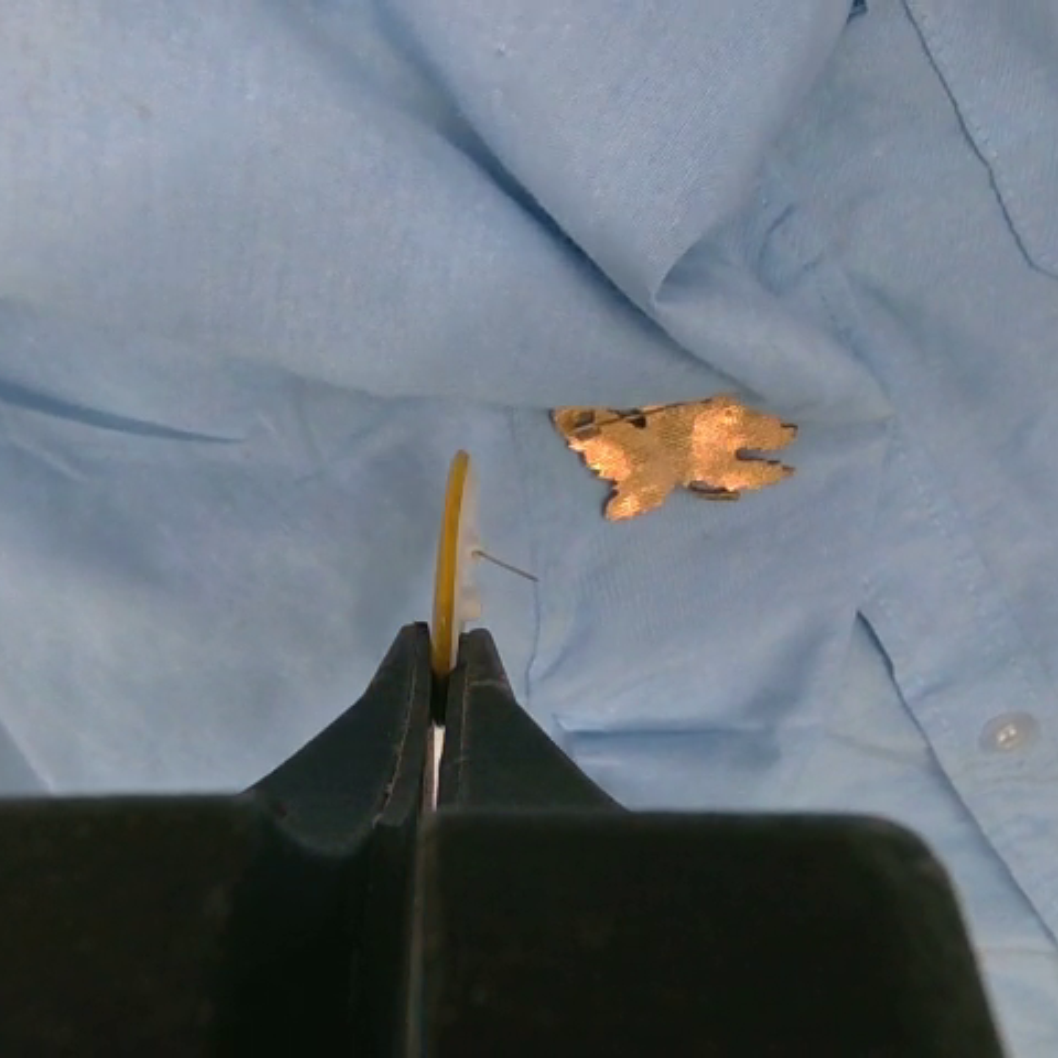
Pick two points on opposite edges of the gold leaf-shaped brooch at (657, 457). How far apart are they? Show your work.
Real span ≈ 3.9 cm
Opposite edges: (586, 464), (782, 447)
Span in the image = √((782 − 586)² + (464 − 447)²) = 197 px
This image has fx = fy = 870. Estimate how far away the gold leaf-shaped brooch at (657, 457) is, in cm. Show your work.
Depth = focal length × real span ÷ span in the image = 870 × 3.9 ÷ 197 = 17.2 cm
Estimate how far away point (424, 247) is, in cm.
12.4
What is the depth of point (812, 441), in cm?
17.4
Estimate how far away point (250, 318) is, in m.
0.132
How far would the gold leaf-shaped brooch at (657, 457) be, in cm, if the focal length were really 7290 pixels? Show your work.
Depth = focal length × real span ÷ span in the image = 7290 × 3.9 ÷ 197 = 144.3 cm
